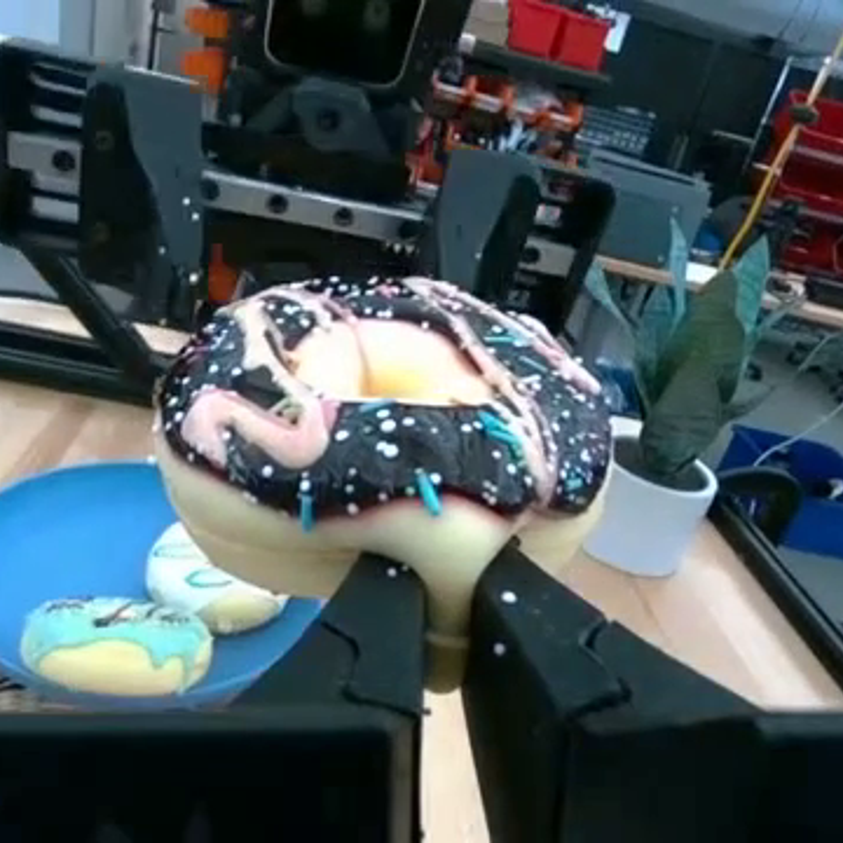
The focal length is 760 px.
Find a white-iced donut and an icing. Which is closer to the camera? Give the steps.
White-iced donut: pixel (188, 586), depth ≈ 38.7 cm
Icing: pixel (80, 621), depth ≈ 31.8 cm
Compare the depths: 31.8 < 38.7
Answer: icing
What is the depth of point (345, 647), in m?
0.068
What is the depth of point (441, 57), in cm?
22.4
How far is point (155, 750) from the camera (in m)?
0.035
